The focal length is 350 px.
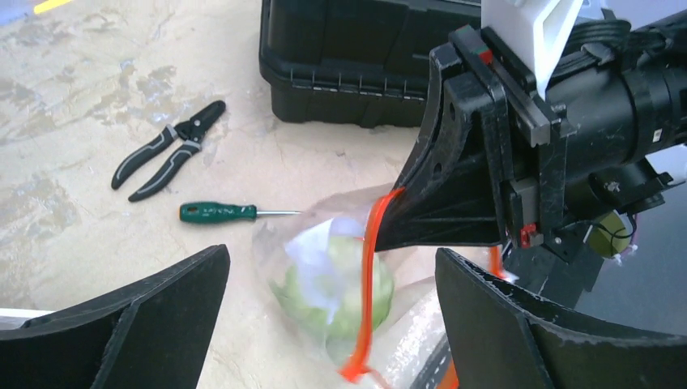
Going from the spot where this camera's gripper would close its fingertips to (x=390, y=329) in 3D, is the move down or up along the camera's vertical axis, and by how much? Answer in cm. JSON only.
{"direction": "down", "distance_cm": 13.5}

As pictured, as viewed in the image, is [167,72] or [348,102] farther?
[167,72]

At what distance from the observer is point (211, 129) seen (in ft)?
1.549

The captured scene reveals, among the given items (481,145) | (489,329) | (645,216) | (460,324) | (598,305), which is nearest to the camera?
(489,329)

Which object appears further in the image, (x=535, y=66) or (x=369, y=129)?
(x=369, y=129)

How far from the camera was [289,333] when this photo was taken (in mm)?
391

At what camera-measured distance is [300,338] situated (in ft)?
1.284

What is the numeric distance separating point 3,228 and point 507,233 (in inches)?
19.35

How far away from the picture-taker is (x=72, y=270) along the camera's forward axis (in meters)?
0.370

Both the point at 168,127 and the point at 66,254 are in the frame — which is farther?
the point at 168,127

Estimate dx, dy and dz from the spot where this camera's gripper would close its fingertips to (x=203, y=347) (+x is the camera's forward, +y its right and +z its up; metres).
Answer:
(-0.027, -0.043, -0.029)

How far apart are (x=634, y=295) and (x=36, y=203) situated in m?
0.786

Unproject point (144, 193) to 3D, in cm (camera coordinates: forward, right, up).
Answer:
(41.0, -24.0, 0.3)

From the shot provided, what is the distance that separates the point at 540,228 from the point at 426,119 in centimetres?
8.0

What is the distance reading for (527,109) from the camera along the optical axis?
0.124 metres

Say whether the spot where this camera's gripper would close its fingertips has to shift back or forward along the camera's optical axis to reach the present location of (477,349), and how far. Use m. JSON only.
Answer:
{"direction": "back", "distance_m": 0.049}

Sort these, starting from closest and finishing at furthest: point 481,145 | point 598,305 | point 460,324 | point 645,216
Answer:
point 460,324, point 481,145, point 598,305, point 645,216

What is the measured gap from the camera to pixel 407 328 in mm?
422

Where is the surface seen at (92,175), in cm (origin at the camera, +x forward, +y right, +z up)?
(41.4, -30.5, 2.5)

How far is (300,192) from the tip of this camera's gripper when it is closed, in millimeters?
320

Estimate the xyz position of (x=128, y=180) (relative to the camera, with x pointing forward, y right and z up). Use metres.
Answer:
(0.420, -0.266, 0.019)

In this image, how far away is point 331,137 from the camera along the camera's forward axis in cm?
50.8

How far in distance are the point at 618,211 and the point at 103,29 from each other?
2.543ft

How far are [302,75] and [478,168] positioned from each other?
28.1cm

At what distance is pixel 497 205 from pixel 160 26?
0.564 metres

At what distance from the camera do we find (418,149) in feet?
0.618

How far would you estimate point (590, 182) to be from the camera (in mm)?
456
